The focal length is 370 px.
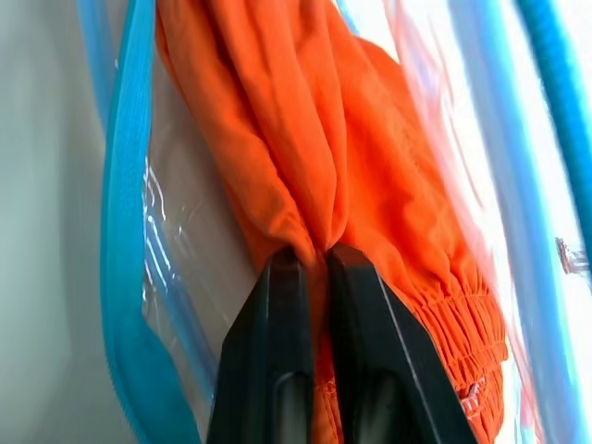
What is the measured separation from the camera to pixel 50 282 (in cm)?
9.6

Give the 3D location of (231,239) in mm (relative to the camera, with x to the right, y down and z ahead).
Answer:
(-17, 6, 111)

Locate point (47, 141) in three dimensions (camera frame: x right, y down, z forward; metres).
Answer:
(-0.071, -0.023, 0.106)

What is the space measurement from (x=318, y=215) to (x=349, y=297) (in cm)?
2.4

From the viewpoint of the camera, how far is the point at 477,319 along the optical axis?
0.113 m

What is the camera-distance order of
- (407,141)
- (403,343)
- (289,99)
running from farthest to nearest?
(407,141)
(289,99)
(403,343)

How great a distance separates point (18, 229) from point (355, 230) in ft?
0.301

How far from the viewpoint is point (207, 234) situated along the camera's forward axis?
0.358ft

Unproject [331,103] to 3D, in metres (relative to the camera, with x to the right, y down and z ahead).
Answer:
(0.012, -0.033, 0.102)

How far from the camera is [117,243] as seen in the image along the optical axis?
0.096 meters

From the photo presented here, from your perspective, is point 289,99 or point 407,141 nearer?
point 289,99

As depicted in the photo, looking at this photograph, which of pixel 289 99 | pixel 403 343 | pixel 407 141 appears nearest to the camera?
pixel 403 343

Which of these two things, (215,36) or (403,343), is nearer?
(403,343)

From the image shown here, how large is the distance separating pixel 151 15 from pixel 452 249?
0.118 metres

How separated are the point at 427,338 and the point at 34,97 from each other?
0.125m

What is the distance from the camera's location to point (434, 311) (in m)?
0.107

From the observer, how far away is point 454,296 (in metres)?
0.111

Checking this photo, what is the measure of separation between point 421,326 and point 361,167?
0.057m

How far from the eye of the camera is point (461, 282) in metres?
0.117

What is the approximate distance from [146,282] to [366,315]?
6.2 centimetres

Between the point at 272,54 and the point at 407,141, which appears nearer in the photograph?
the point at 272,54

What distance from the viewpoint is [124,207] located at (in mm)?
98

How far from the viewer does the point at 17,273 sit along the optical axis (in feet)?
0.308
